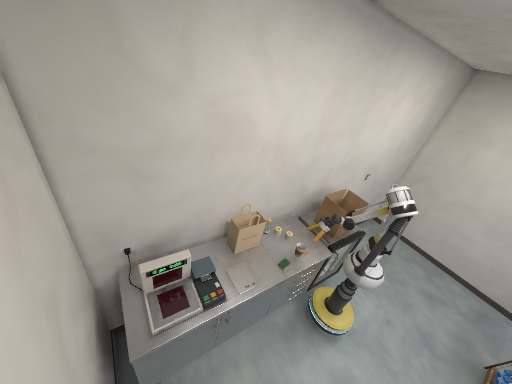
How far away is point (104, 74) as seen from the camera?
0.832 m

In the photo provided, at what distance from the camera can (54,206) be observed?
96.8cm

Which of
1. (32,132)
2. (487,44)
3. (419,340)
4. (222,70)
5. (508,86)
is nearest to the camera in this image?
(32,132)

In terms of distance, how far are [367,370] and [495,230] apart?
104.56 inches

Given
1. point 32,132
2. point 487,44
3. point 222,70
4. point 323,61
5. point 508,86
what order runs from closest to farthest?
point 32,132 → point 222,70 → point 323,61 → point 487,44 → point 508,86

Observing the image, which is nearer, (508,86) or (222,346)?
(222,346)

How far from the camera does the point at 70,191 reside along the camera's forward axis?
1008mm

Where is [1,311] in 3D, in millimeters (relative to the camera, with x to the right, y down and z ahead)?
(-571, 268, 463)

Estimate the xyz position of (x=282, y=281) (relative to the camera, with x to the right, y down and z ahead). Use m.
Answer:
(0.211, 0.712, 1.644)

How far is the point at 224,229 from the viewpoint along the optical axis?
1833mm

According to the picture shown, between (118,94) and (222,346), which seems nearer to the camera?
(118,94)

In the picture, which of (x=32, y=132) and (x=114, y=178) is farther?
(x=114, y=178)

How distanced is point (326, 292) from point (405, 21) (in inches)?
99.85

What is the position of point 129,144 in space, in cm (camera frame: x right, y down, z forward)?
(-63.0, -23.6, 102.9)

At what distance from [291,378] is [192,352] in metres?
0.959

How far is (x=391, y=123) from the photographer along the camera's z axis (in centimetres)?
236.7

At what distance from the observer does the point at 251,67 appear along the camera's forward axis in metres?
1.135

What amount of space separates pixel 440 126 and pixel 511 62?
4.197ft

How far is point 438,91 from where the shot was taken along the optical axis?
2.544 meters

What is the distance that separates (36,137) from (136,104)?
0.399m

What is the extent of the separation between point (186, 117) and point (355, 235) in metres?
2.077

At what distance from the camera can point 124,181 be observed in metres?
1.120

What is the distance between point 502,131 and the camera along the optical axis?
265.6cm
